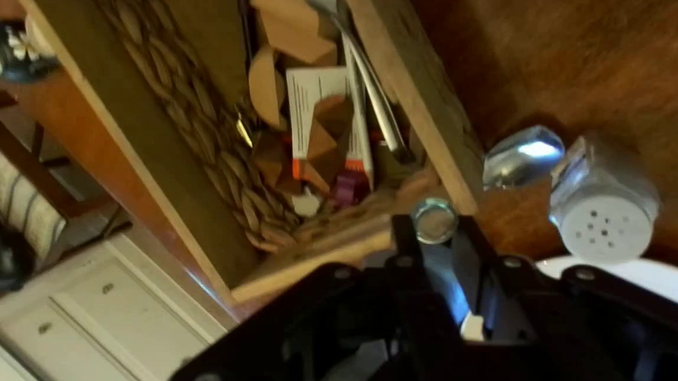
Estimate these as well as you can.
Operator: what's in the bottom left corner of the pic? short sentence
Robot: It's a white panelled cabinet or drawer front with small round knobs.
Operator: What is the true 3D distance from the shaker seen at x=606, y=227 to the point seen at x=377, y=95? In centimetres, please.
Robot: distance from the shaker seen at x=606, y=227 to the point seen at x=377, y=95 is roughly 17.5 cm
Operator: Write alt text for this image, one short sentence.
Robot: A robot gripper over a wooden table, next to an open wooden tray of small items.
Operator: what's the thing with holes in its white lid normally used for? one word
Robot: Seasoning
